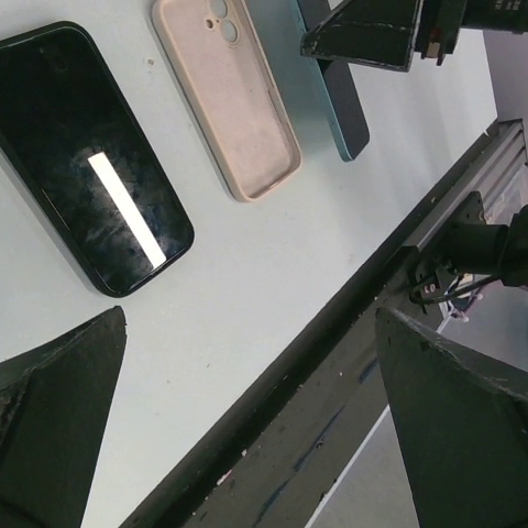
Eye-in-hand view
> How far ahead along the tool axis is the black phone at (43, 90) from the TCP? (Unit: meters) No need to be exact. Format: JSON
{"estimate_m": 0.14}
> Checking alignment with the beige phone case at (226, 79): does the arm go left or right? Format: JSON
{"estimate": "left"}
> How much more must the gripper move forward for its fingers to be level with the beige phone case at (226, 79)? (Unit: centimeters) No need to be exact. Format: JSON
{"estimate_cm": 23}
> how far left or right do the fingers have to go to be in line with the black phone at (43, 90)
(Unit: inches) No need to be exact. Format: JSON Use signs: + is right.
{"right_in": -4}
